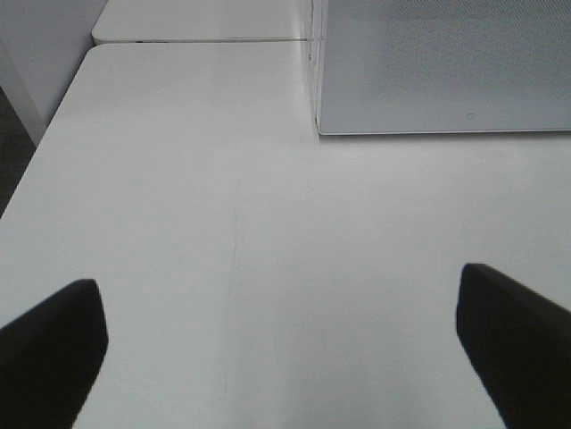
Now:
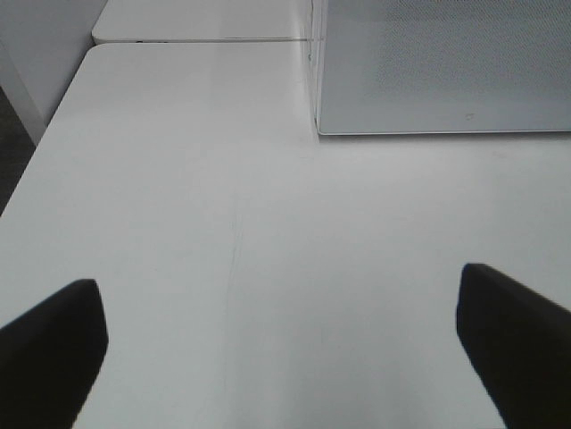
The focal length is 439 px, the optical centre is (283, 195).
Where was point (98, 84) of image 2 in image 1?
[98, 84]
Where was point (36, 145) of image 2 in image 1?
[36, 145]
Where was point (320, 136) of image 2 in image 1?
[321, 136]
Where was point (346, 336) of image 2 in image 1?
[346, 336]
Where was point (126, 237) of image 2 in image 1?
[126, 237]
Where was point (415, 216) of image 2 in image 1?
[415, 216]
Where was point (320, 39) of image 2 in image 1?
[320, 39]
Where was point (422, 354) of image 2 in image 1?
[422, 354]
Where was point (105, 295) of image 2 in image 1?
[105, 295]
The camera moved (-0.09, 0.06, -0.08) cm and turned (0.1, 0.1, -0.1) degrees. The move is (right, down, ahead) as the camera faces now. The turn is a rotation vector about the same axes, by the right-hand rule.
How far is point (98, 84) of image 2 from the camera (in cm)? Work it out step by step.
Same point in image 1: (98, 84)
Lens distortion: small
Without the rotation = (98, 84) rotated by (-0.1, -0.1, 0.1) degrees = (97, 84)
Parallax in x = 97 − 98 = -1 px, too small to triangulate
Estimated depth ≈ 66.2 cm
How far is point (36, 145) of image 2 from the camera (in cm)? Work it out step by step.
Same point in image 1: (36, 145)
Lens distortion: small
Without the rotation = (36, 145) rotated by (-0.1, -0.1, 0.1) degrees = (35, 145)
Parallax in x = 35 − 36 = -1 px, too small to triangulate
Estimated depth ≈ 65.8 cm
